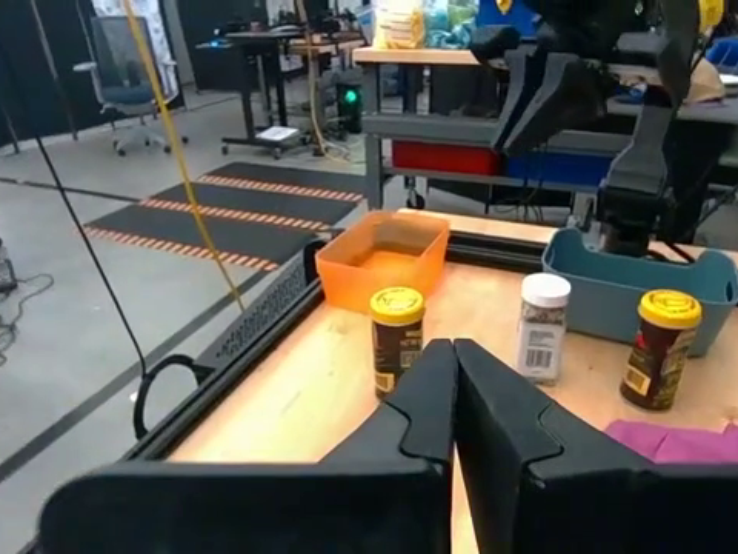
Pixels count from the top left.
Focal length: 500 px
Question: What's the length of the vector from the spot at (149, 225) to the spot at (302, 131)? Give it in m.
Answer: 1.995 meters

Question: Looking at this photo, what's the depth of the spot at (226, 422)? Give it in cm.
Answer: 47.2 centimeters

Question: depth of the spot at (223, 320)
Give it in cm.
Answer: 217.6 centimeters

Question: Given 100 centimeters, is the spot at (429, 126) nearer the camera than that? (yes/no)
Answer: No

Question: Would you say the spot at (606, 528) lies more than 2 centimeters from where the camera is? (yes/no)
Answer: Yes

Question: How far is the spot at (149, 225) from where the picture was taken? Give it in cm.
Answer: 314.9 centimeters

